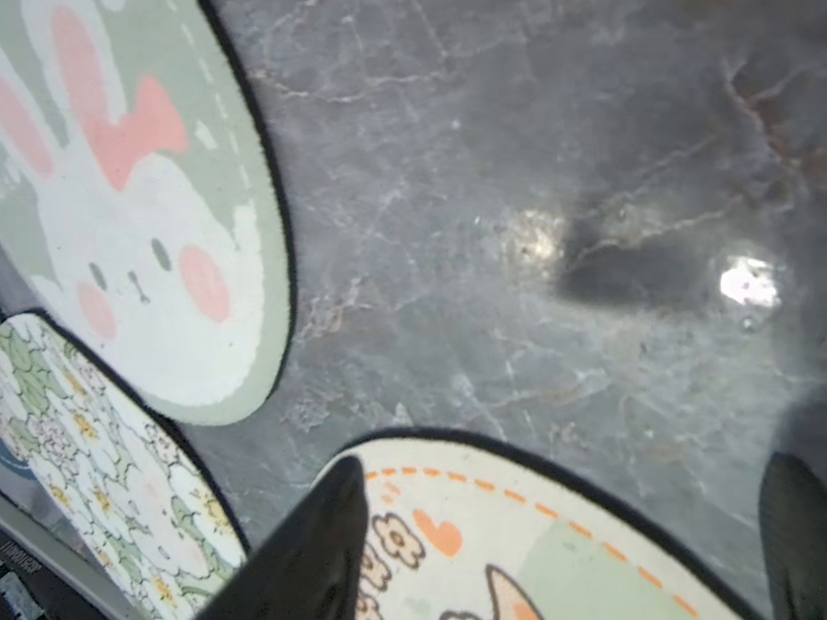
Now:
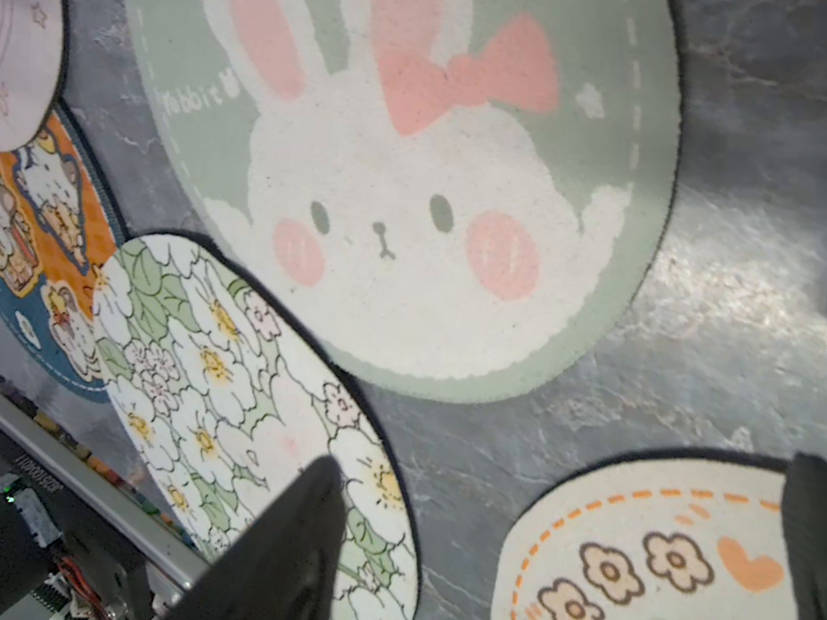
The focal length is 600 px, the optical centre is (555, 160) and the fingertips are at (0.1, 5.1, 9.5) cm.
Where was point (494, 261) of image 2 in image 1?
[202, 289]
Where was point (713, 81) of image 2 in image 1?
[273, 100]
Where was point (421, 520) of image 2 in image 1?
[251, 541]
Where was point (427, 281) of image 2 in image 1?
[173, 316]
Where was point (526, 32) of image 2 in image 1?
[151, 86]
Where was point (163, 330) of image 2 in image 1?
[45, 402]
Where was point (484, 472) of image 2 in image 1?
[272, 486]
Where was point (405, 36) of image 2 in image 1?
[91, 106]
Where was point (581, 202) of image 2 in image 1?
[230, 224]
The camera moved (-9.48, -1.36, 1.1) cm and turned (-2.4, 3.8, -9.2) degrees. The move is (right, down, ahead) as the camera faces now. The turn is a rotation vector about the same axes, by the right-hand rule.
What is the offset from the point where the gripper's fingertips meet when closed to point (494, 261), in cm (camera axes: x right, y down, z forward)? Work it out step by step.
Match in image 1: (202, 289)
Lens distortion: small
With the camera's turn undone = (202, 289) rotated by (2.4, -3.8, 9.2) degrees = (134, 205)
Shift in x = 134 - 494 = -360 px
Pixels from centre = 134 - 555 = -421 px
Depth = (focal length · move right - pixels from centre · move ahead) / shift = (600 · (-9.48) - (-421) · 1.1) / (-360) = (-5688 - (-463.1)) / (-360) = -5224.9 / (-360) = 14.5 cm
Right of the camera = (x - centre x) · depth / focal length = (494 - 555) · 14.5 / 600 = -1.5 cm
Down from the camera = (y - centre y) · depth / focal length = (261 - 160) · 14.5 / 600 = 2.4 cm
Offset = (right, down, depth) - fingertips = (-1.5, 2.4, 14.5) - (0.1, 5.1, 9.5) = (-1.6, -2.7, 5.0) cm
Between the fingers? no
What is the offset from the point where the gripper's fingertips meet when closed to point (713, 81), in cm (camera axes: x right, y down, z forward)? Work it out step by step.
Match in image 1: (273, 100)
Lens distortion: small
With the camera's turn undone = (273, 100) rotated by (2.4, -3.8, 9.2) degrees = (237, 23)
Shift in x = 237 - 713 = -476 px
Pixels from centre = 237 - 555 = -318 px
Depth = (focal length · move right - pixels from centre · move ahead) / shift = (600 · (-9.48) - (-318) · 1.1) / (-476) = (-5688 - (-349.8)) / (-476) = -5338.2 / (-476) = 11.2 cm
Right of the camera = (x - centre x) · depth / focal length = (713 - 555) · 11.2 / 600 = 2.9 cm
Down from the camera = (y - centre y) · depth / focal length = (81 - 160) · 11.2 / 600 = -1.5 cm
Offset = (right, down, depth) - fingertips = (2.9, -1.5, 11.2) - (0.1, 5.1, 9.5) = (2.8, -6.6, 1.7) cm
Between the fingers? no
